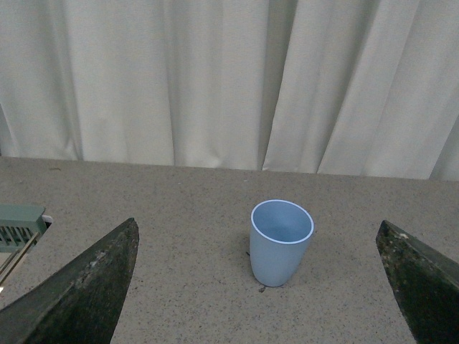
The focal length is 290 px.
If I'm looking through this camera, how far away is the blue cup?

0.324 m.

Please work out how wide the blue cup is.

0.073 m.

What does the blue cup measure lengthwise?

0.116 m.

